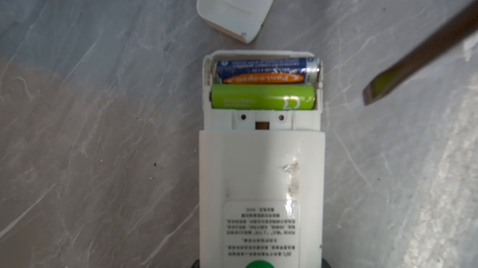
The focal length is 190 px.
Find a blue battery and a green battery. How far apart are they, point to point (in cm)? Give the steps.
Blue battery: pixel (289, 70), depth ≈ 8.1 cm
Green battery: pixel (238, 97), depth ≈ 8.0 cm
Gap across the image ≈ 2.4 cm
Depth gap = 8.1 - 8.0 = 0.1 cm
Total distance = √(gap across the image² + depth gap²) = √(2.4² + 0.1²) = 2.4 cm
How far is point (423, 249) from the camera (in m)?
0.083
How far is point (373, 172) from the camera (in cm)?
8.9
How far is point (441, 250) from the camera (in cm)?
8.1
